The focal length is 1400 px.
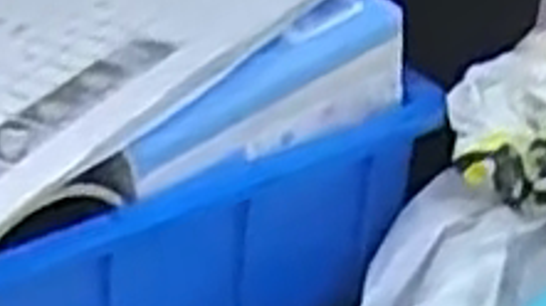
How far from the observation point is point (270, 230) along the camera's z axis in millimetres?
467

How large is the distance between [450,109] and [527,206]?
0.140 ft

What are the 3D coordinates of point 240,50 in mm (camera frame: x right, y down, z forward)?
(-10, -33, 446)

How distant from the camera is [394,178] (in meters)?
0.494

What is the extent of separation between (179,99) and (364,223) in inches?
3.79

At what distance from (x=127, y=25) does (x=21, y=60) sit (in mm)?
38

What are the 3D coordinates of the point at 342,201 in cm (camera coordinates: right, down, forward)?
(2.4, 1.7, 48.2)

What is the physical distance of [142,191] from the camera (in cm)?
43.8

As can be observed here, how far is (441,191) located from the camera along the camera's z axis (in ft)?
1.658

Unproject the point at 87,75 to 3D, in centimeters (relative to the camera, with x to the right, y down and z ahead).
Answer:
(-5.9, -2.5, 44.6)

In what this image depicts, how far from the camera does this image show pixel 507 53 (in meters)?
0.496

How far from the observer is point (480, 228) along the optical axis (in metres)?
0.479

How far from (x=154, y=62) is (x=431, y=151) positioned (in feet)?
0.370

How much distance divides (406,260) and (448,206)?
0.026 m

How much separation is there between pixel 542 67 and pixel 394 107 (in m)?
0.053

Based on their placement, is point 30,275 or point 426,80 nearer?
point 30,275

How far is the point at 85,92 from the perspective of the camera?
44.0cm

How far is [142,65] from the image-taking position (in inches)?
17.56

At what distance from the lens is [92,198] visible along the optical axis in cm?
42.7
